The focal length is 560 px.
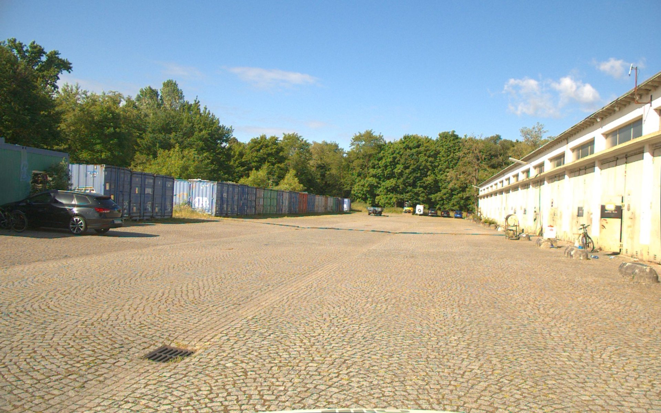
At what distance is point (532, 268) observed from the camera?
1481 centimetres

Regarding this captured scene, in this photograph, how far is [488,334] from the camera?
7037 mm

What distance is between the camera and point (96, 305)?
790 cm

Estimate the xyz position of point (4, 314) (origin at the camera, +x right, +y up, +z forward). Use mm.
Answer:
(-4145, -1326, 6955)

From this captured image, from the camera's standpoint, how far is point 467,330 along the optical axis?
7.16m

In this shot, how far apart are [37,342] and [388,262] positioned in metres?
11.1

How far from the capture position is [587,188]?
2656 centimetres

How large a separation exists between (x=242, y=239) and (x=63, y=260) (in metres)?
10.2

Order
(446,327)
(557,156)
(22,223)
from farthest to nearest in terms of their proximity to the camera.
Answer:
(557,156), (22,223), (446,327)

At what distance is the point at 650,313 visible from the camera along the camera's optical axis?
8.69 metres

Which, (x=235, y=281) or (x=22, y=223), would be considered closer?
(x=235, y=281)

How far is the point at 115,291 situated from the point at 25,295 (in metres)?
1.28

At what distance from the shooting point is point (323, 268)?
14199 millimetres

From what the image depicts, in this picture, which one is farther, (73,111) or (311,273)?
(73,111)

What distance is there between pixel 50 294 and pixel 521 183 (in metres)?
43.8

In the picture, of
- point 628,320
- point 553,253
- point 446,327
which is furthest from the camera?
point 553,253

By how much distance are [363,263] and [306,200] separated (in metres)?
58.0

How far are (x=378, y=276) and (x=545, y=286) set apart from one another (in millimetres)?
3546

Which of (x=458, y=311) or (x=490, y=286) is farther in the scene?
(x=490, y=286)

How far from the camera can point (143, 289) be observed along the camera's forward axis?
9.35m

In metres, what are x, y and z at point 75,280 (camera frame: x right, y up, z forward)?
(-4.69, -1.32, 10.00)

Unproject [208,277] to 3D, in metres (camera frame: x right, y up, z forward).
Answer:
(-2.55, -1.42, 11.11)

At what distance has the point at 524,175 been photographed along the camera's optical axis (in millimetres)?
47579
